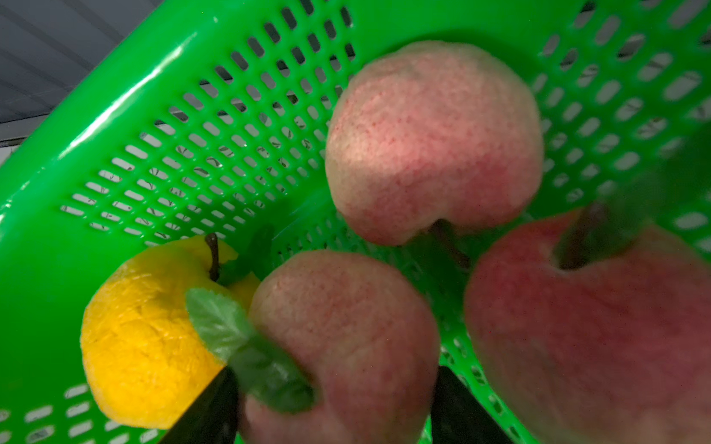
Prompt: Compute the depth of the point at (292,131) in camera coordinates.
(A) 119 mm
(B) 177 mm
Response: (A) 119 mm

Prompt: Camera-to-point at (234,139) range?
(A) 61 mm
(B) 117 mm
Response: (B) 117 mm

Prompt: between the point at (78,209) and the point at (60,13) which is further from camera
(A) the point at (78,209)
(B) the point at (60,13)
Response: (B) the point at (60,13)

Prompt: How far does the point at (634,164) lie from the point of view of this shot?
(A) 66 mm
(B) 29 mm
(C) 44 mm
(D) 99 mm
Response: (D) 99 mm

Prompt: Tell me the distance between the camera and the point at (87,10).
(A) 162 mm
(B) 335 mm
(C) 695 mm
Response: (A) 162 mm

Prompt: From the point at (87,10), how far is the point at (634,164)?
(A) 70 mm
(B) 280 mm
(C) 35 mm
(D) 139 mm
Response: (B) 280 mm

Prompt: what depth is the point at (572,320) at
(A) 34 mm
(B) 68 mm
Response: (B) 68 mm

